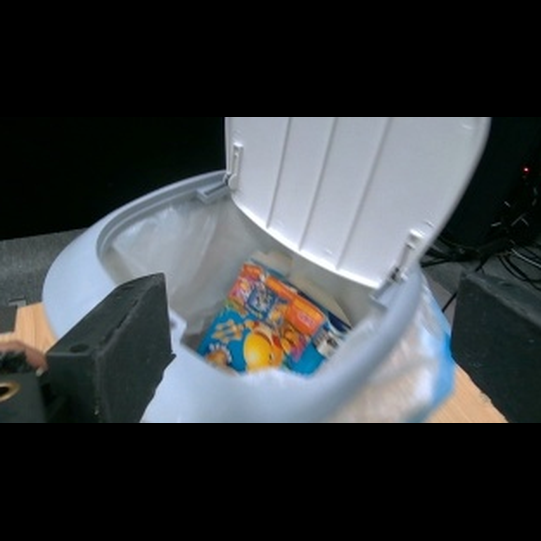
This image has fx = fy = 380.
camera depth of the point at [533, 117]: 130 centimeters
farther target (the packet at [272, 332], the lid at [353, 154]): The packet
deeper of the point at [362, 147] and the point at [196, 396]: The point at [362, 147]
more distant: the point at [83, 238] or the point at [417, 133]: The point at [83, 238]
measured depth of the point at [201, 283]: 33 centimeters
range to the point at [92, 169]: 141 centimeters
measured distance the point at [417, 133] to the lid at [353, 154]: 4 centimeters
